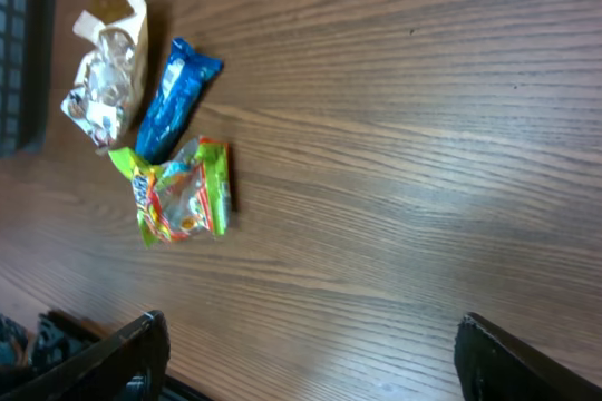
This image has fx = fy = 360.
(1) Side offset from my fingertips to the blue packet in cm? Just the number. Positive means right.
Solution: -13.5
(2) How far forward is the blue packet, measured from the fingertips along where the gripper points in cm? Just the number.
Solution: 36.1
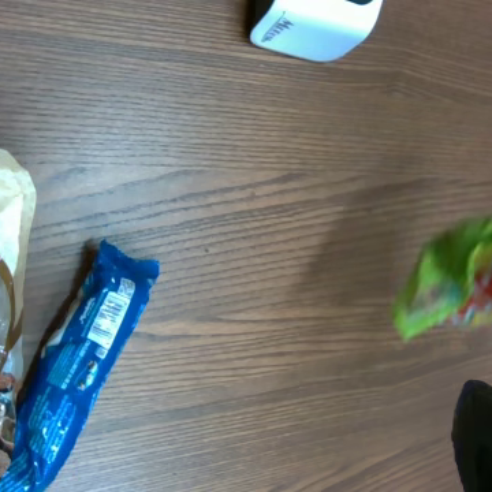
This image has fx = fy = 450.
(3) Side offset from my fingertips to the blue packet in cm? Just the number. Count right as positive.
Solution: -8.5
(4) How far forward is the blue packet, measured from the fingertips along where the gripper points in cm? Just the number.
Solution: 16.2
